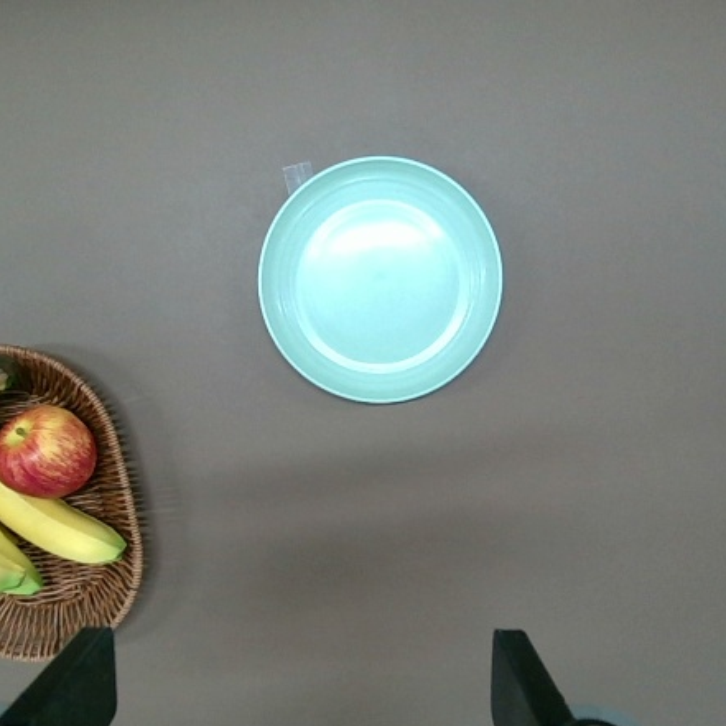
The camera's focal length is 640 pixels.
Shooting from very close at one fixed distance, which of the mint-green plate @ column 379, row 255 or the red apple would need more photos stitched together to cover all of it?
The mint-green plate
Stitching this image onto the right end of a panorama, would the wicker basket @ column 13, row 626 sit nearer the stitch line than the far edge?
Yes
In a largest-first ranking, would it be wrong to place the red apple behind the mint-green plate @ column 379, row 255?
No
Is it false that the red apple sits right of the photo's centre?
Yes
